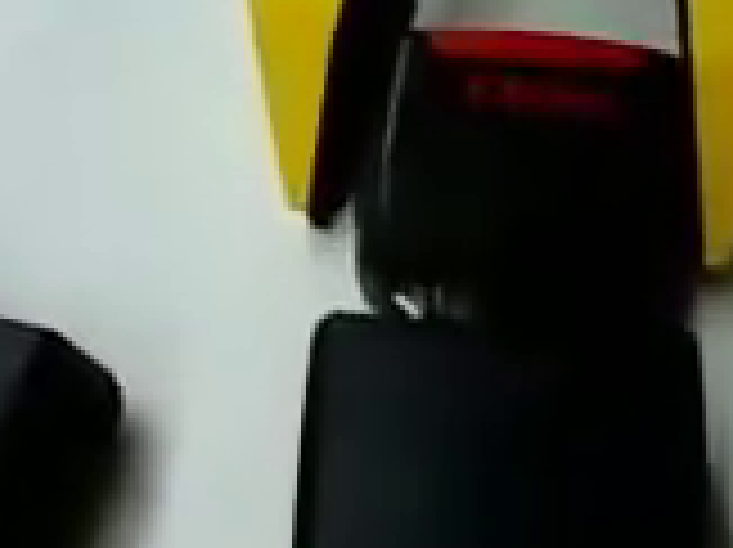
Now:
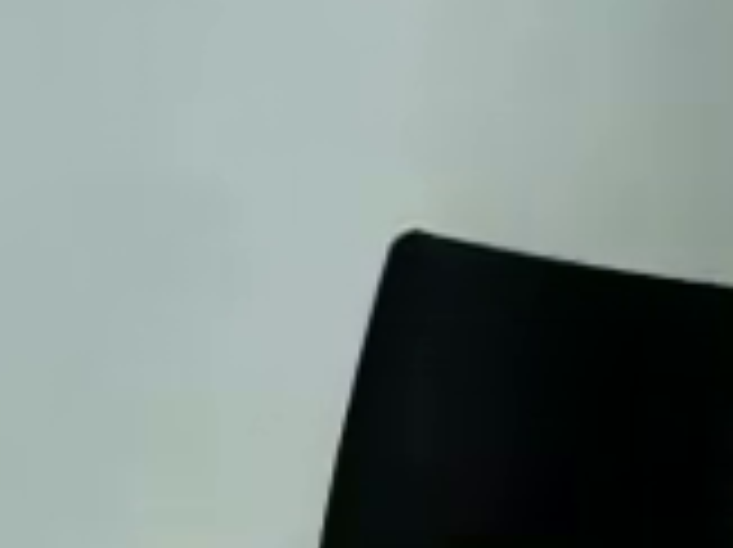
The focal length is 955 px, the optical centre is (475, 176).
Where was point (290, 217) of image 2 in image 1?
out of view
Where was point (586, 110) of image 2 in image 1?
[91, 115]
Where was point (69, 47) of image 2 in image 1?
out of view
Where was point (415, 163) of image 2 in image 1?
out of view
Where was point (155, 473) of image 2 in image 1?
out of view
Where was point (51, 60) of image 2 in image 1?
out of view
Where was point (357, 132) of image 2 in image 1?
out of view
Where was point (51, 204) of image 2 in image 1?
out of view
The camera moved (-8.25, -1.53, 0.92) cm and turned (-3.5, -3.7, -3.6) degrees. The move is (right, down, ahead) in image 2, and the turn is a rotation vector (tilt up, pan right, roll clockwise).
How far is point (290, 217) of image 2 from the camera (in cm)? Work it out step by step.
Match in image 1: out of view, so can't triangulate
Depth: about 16.0 cm
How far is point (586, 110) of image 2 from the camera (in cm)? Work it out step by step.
Match in image 1: (91, 115)
Lens distortion: too large to triangulate
Depth: about 17.0 cm
